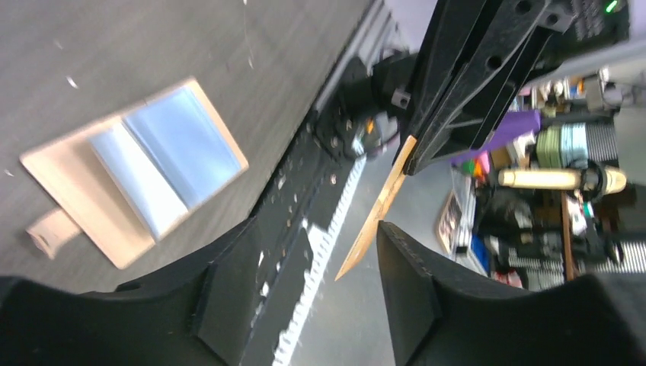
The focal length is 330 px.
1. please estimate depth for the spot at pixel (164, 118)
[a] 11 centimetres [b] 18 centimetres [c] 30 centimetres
[c]
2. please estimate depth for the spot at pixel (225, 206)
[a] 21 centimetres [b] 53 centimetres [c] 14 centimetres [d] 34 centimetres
[d]
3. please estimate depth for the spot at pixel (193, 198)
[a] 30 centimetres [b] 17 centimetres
[a]
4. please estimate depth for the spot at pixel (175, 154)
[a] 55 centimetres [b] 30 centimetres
[b]
